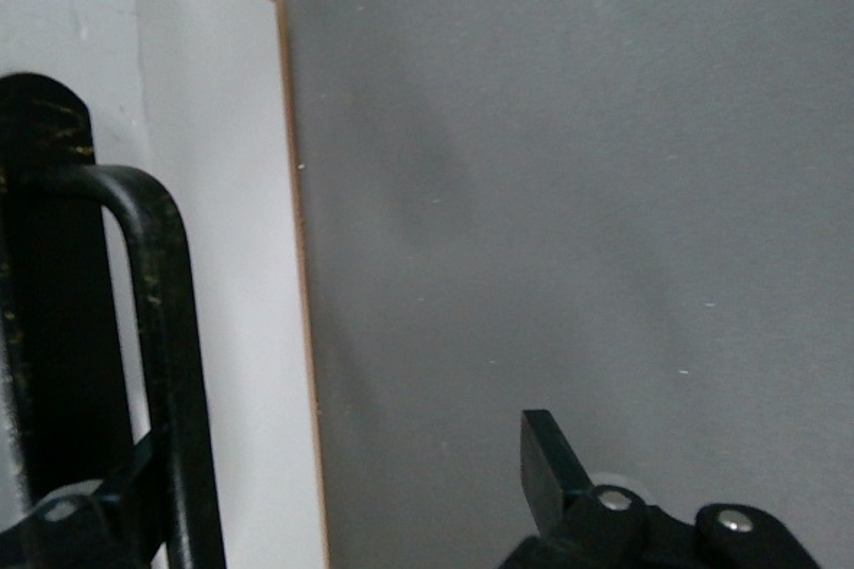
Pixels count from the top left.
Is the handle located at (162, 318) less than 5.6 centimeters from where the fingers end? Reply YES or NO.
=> NO
